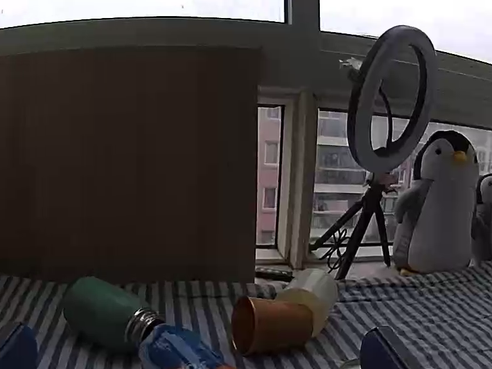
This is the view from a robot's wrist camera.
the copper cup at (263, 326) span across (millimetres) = 63
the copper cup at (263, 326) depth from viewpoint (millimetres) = 428
